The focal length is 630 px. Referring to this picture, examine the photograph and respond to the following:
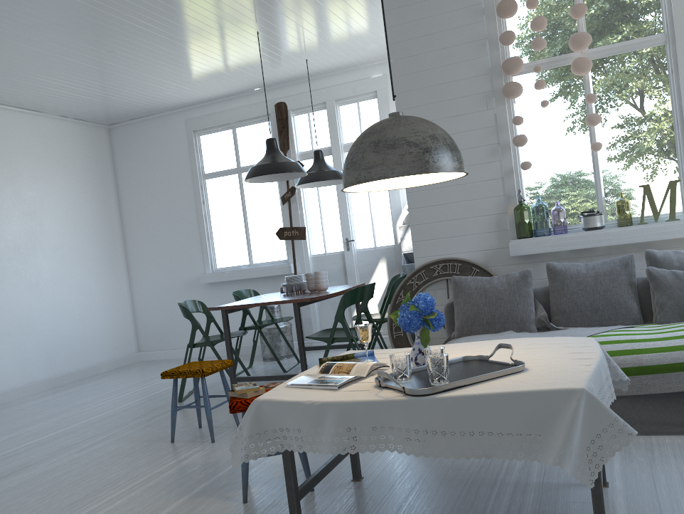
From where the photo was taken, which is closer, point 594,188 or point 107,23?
point 594,188

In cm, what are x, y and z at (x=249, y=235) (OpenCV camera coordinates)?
(-133, -31, 907)

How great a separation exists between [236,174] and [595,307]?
5.84 meters

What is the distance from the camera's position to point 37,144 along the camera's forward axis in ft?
27.9

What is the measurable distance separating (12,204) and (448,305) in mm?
5922

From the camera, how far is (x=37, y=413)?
6.63 metres

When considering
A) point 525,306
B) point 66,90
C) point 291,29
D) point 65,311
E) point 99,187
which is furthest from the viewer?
point 99,187

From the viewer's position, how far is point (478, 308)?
484cm

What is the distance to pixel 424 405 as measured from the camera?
94.7 inches

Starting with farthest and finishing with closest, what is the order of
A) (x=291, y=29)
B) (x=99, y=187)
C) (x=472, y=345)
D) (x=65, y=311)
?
1. (x=99, y=187)
2. (x=65, y=311)
3. (x=291, y=29)
4. (x=472, y=345)

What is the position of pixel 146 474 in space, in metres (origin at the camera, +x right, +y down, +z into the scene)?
(-1.29, 1.44, 4.15)

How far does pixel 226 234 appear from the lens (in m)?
9.21

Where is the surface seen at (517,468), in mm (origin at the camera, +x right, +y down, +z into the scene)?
(964, 1164, 3438)

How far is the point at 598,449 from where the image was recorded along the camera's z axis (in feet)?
7.60

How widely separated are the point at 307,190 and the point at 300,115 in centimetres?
102

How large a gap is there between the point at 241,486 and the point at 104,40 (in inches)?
186

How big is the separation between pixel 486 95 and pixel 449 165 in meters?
2.90

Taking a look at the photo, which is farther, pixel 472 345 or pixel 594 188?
pixel 594 188

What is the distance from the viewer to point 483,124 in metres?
5.41

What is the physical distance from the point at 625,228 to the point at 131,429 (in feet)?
14.4

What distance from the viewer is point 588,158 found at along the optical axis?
5.17m

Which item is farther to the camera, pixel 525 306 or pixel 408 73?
pixel 408 73

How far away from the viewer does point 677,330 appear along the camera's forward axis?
13.1 ft
